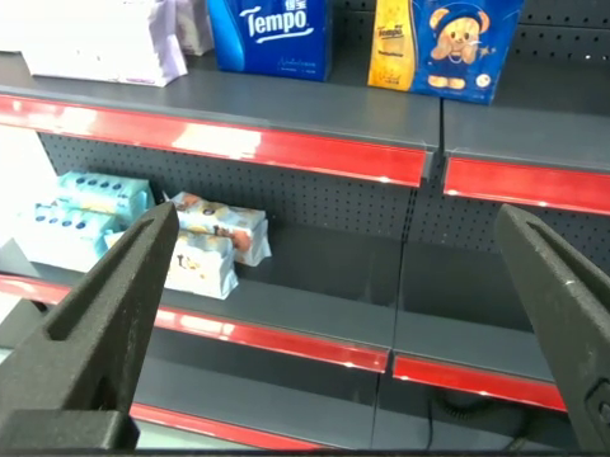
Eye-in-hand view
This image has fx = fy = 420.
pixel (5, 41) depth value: 61.1 cm
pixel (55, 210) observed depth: 79.7 cm
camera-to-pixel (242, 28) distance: 53.4 cm
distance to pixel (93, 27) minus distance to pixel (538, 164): 8.8 cm
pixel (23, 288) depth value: 78.8 cm
